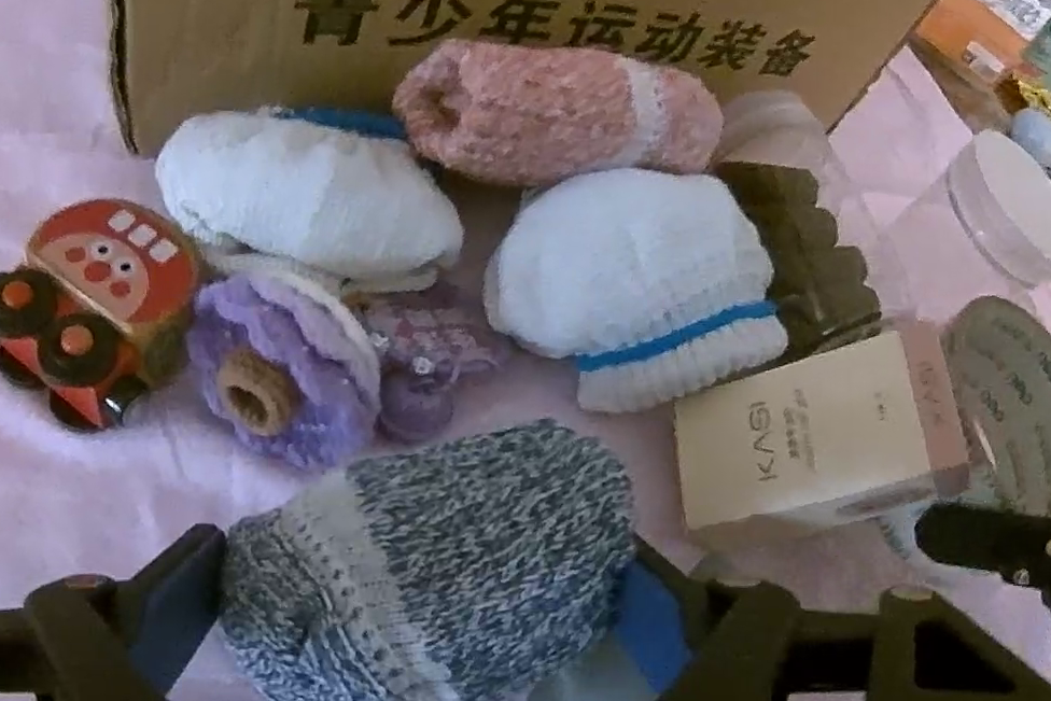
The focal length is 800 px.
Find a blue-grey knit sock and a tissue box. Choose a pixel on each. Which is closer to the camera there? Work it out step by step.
Blue-grey knit sock: pixel (408, 591), depth ~ 12.2 cm
Tissue box: pixel (844, 435), depth ~ 18.6 cm
Depths: 12.2 < 18.6
Answer: blue-grey knit sock
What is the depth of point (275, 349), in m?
0.17
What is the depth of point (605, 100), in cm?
19.5
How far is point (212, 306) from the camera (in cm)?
18.0
